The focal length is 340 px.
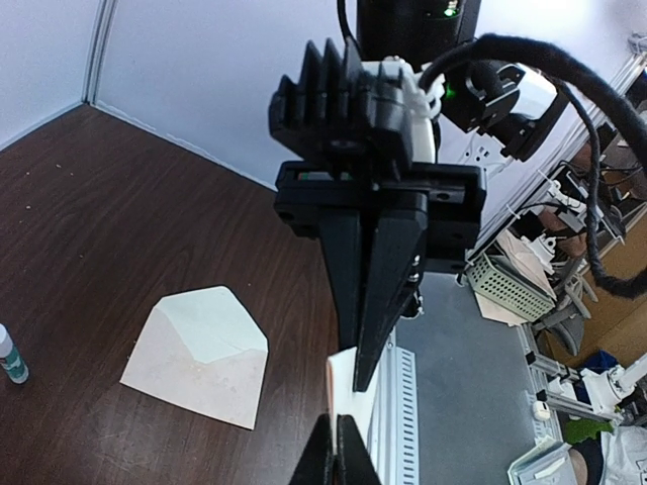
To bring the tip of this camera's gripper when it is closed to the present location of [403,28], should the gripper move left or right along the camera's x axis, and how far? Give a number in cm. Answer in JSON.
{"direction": "right", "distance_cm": 3.3}

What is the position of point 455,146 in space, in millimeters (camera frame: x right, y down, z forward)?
(248, -216, 636)

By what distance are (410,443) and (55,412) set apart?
45.0 centimetres

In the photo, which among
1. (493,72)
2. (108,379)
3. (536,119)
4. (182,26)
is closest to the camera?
(493,72)

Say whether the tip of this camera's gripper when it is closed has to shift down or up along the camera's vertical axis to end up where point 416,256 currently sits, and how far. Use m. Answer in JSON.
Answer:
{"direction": "up", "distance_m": 0.051}

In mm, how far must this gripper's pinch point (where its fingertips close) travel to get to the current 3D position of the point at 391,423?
402

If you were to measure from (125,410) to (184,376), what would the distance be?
8.2 cm

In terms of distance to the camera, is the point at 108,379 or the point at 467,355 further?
the point at 467,355

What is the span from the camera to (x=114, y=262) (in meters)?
0.400

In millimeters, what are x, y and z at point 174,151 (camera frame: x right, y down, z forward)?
(-323, -208, 624)

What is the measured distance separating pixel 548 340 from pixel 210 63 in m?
2.479

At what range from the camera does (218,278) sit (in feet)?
1.558

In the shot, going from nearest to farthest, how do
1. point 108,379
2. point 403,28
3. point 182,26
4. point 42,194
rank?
point 403,28 < point 108,379 < point 42,194 < point 182,26

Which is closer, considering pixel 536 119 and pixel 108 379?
pixel 108 379

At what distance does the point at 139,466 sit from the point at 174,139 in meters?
0.655

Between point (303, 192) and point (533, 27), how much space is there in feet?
2.098

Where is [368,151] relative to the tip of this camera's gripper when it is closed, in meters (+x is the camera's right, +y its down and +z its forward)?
(0.010, -0.084, 0.007)

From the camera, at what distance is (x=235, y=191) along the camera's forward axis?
0.629 m

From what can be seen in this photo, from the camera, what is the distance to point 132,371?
32.1cm

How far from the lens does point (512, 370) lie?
2.175 ft

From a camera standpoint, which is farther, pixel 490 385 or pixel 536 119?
pixel 490 385

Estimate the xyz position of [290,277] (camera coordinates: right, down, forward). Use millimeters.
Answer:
(-68, 40, 546)

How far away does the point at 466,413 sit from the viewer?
0.512 metres

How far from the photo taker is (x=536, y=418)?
1.914ft

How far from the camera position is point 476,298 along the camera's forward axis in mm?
786

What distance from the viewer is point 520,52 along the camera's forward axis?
0.062 m

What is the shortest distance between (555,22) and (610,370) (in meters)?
0.884
